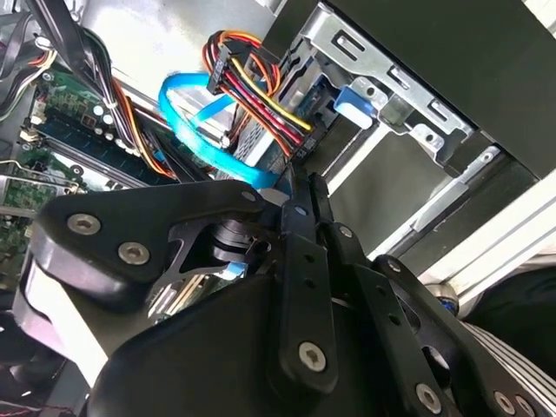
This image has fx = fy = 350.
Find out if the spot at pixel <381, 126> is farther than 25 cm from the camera no
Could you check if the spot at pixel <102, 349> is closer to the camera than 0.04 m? no
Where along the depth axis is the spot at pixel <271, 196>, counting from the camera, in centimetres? It's roughly 12.8 cm from the lens.
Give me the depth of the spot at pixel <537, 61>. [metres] I'd say 0.119 m.
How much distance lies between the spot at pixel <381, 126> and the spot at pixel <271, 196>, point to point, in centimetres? Just about 6.3 cm.
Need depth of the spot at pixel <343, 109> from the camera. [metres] Roughly 0.141 m from the viewpoint.
